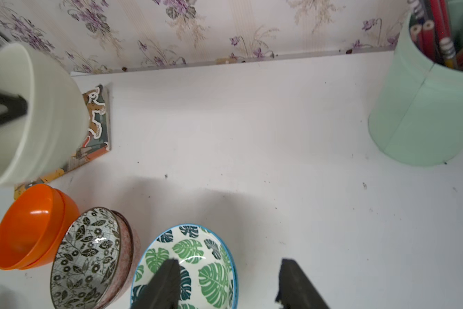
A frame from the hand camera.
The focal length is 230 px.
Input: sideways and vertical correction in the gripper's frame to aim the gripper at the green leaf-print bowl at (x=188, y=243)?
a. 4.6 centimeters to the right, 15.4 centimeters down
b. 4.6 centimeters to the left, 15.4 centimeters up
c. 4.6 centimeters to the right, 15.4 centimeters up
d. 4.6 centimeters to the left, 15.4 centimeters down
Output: d
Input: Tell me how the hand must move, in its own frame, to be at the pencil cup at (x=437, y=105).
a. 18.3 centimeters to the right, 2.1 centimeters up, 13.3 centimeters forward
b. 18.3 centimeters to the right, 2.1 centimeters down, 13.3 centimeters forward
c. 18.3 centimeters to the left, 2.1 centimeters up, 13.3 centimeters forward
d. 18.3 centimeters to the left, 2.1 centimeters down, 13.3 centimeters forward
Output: a
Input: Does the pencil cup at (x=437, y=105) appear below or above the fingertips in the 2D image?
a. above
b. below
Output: a
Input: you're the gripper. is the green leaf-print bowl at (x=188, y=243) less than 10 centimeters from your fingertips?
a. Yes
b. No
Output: b
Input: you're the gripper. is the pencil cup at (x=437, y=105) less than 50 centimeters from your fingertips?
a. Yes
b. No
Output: a
